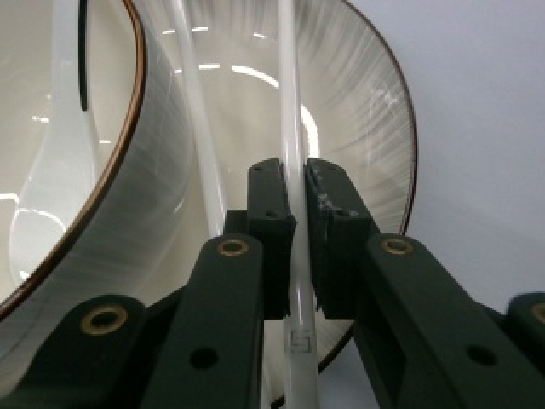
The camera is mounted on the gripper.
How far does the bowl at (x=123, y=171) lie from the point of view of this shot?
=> 7.2 cm
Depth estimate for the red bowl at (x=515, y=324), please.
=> I can't find the red bowl in this picture.
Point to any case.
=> I can't find the case in this picture.
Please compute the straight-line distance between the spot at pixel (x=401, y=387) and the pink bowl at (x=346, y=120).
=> I can't find the pink bowl in this picture.
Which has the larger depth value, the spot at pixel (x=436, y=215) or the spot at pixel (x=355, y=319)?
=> The spot at pixel (x=436, y=215)
